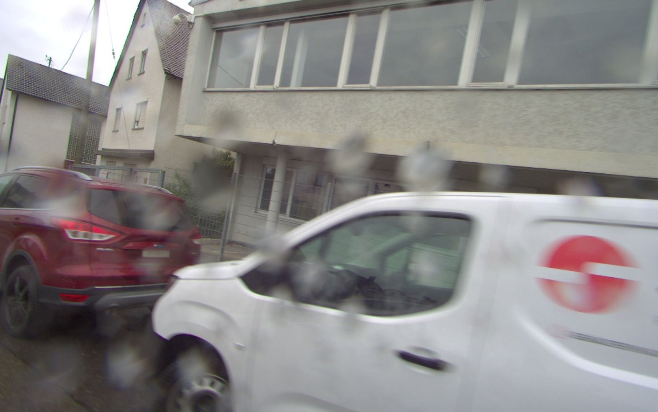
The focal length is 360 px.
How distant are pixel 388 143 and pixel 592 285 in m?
6.53

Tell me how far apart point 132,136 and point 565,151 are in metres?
19.3

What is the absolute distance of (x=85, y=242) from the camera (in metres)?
3.41

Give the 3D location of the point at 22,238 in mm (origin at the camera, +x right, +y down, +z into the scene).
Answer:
(-3108, 315, 3613)

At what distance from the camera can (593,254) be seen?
1.41 m

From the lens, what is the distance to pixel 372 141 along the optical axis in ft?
25.9

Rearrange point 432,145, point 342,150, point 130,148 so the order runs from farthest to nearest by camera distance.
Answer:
point 130,148 → point 342,150 → point 432,145

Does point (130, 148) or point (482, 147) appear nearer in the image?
point (482, 147)

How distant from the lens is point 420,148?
7.34 metres

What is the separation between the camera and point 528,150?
6405 mm

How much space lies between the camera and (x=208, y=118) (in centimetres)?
1113

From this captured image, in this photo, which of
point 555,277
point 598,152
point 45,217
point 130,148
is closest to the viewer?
point 555,277

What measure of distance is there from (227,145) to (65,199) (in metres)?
7.72

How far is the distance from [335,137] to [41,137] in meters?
28.3

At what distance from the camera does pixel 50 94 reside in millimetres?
27238

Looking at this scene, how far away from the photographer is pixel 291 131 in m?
9.51

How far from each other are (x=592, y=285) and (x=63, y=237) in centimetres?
402

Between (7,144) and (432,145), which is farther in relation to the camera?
(7,144)

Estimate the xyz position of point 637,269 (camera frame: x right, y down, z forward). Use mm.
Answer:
(1095, 216, 1291)

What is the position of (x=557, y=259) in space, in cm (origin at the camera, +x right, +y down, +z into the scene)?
(88, 20, 139)

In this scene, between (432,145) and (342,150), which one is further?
(342,150)

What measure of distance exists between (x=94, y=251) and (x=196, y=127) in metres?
7.97

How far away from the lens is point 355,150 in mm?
8064
